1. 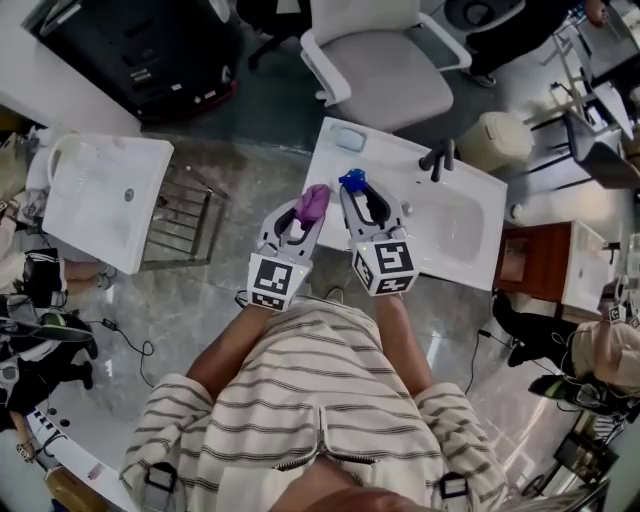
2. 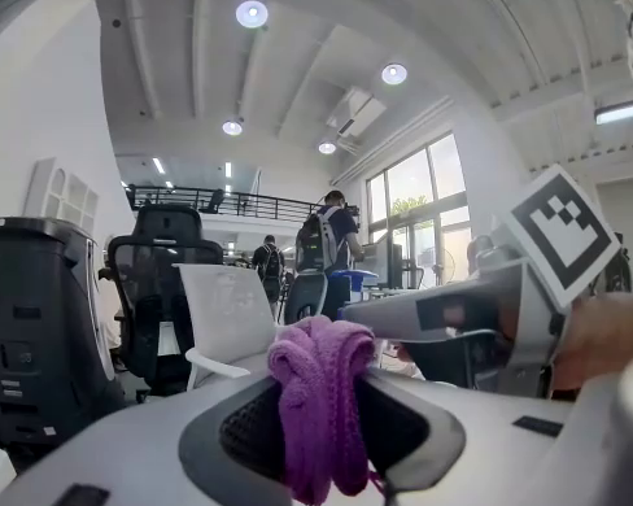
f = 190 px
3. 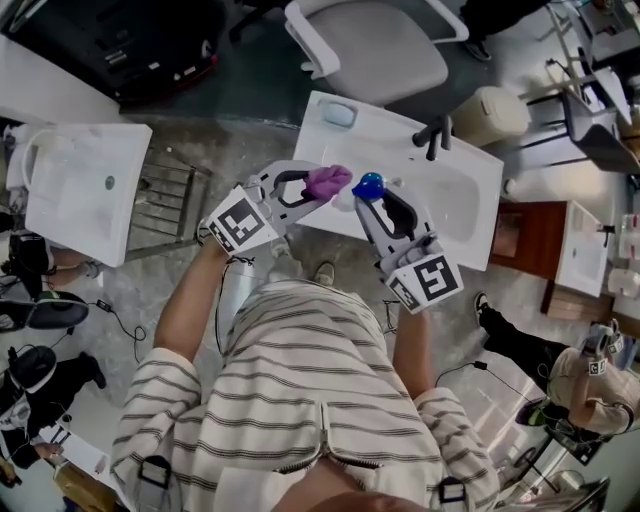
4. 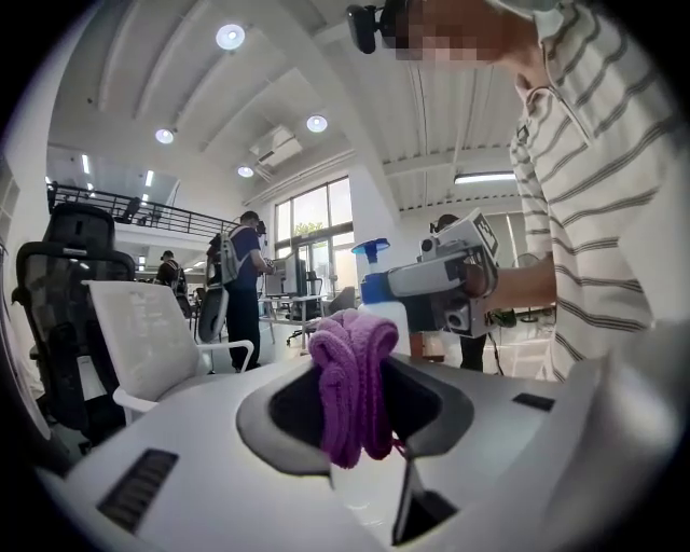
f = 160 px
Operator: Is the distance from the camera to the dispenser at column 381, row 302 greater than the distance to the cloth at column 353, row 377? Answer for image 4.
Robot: yes
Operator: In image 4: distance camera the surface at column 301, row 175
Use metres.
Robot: approximately 4.59 m
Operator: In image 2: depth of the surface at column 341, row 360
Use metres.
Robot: approximately 0.09 m
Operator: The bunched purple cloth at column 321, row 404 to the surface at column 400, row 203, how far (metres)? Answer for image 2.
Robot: approximately 5.85 m
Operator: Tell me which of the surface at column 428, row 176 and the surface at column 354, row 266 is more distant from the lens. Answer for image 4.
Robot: the surface at column 354, row 266
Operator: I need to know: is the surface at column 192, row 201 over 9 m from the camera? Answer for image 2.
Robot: no
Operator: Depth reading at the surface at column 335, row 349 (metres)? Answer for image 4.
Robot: approximately 0.08 m
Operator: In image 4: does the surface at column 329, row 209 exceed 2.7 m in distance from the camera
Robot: yes
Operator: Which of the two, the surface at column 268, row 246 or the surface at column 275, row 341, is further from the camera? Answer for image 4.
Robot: the surface at column 268, row 246
